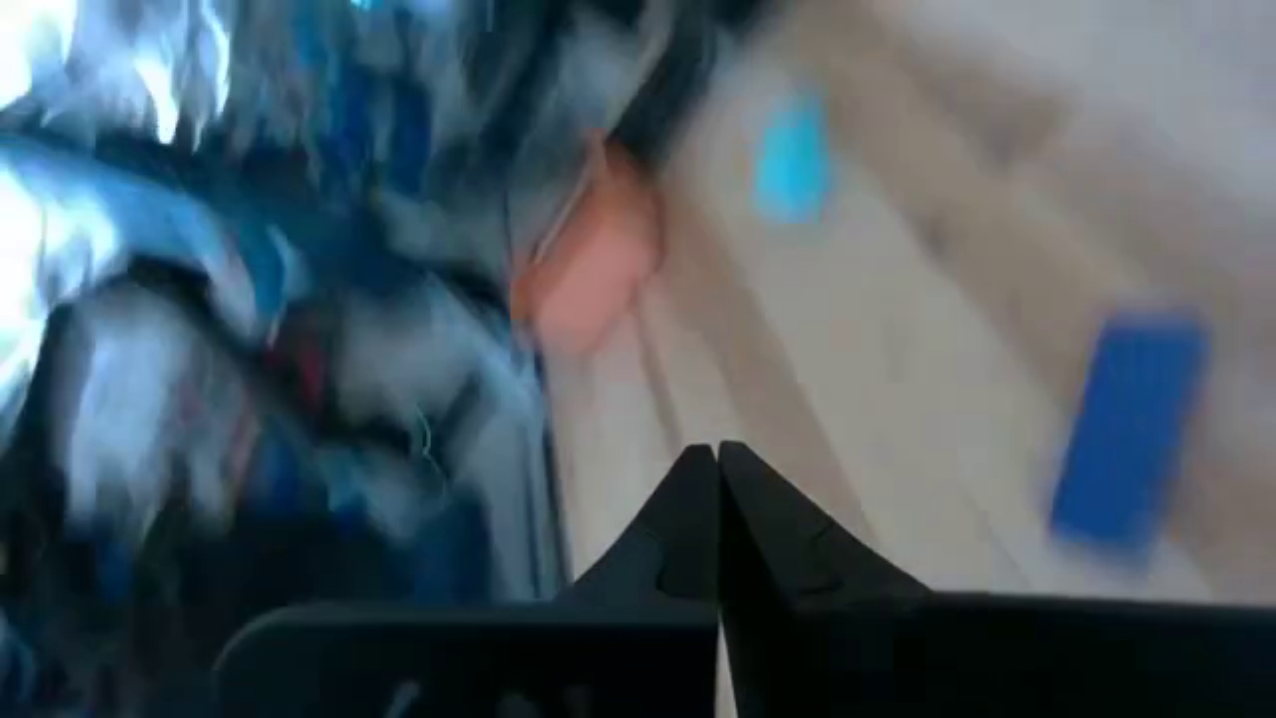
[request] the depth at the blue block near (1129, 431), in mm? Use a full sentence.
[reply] The blue block near (1129, 431) has a depth from the camera of 198mm.
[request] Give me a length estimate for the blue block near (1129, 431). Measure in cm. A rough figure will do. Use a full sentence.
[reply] Measured end to end, the blue block near (1129, 431) is approximately 7cm.
